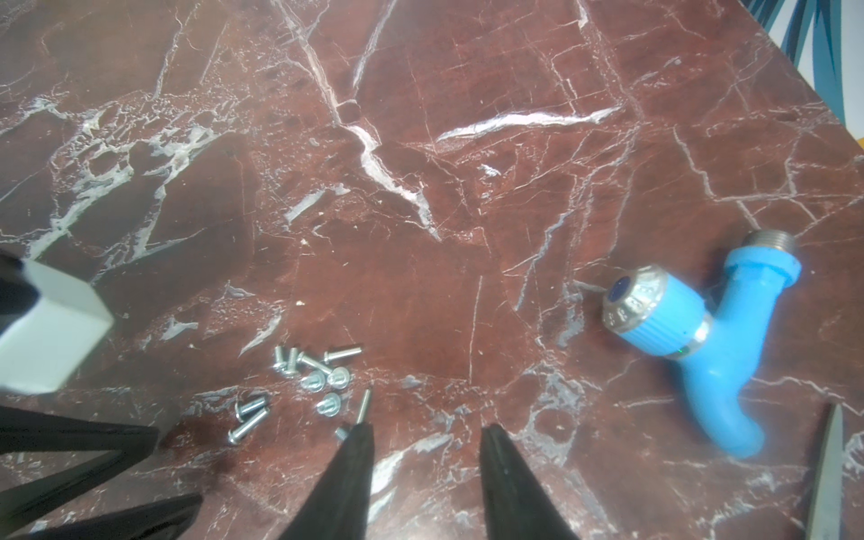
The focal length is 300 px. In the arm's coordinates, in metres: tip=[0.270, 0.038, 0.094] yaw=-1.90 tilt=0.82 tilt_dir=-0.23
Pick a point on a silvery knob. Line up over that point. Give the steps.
Silvery knob: at (678, 327)
Where the gripper would land: (441, 414)
Offset right in the picture ≈ 0.114 m
Offset up in the picture ≈ 0.040 m
Picture right, in the arm's axes = (cos(yaw), sin(yaw)) = (cos(-1.90), sin(-1.90)) = (-0.323, -0.946)
Picture up, in the arm's axes = (-sin(yaw), cos(yaw)) = (0.946, -0.323)
Move = offset right * picture right + offset up * picture up = 0.114 * (-0.323, -0.946) + 0.040 * (0.946, -0.323) = (0.001, -0.121) m
New position = tip + move = (0.270, 0.038) + (0.001, -0.121) = (0.271, -0.083) m
Distance to move = sqrt(0.001^2 + (-0.121)^2) = 0.121 m
Lined up before moving (within 0.02 m)? 0.121 >= 0.02, so no
